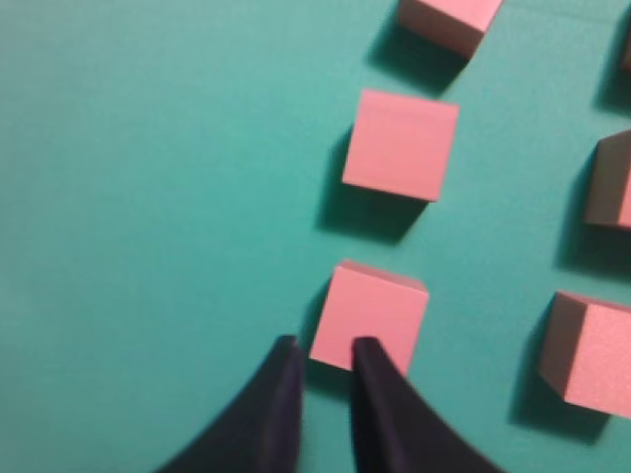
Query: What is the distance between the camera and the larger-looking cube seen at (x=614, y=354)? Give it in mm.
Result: About 154 millimeters.
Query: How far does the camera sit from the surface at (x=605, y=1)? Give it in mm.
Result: Depth: 175 millimeters.
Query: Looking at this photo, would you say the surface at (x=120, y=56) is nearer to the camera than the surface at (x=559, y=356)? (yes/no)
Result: no
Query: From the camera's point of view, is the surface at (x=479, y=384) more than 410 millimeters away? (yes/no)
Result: no
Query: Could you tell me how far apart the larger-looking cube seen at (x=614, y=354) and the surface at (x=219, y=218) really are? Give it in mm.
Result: Approximately 136 millimeters.
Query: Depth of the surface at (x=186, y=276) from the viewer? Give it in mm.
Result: The camera is 196 millimeters from the surface at (x=186, y=276).
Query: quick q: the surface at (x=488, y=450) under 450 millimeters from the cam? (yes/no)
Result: yes
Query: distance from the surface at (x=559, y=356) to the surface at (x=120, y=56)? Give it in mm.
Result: Around 186 millimeters, point to point.
